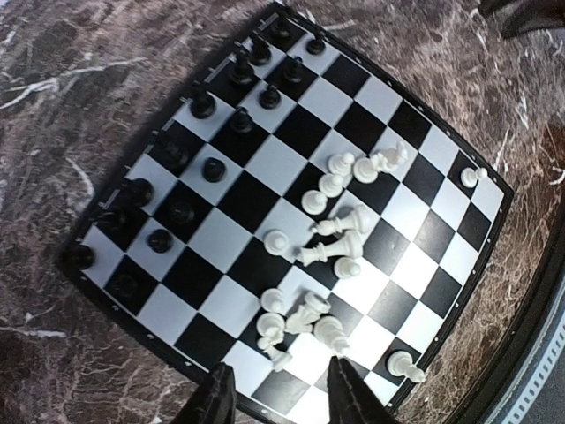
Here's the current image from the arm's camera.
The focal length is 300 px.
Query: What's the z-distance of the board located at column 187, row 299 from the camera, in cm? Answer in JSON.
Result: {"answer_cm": 18.9}
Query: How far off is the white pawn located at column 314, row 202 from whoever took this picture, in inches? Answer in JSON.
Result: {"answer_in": 7.7}
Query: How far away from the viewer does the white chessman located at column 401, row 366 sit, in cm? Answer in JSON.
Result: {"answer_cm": 18.5}
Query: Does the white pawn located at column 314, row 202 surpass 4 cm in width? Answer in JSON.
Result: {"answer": false}
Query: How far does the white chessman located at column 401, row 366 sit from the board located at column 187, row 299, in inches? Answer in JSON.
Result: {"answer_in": 6.2}
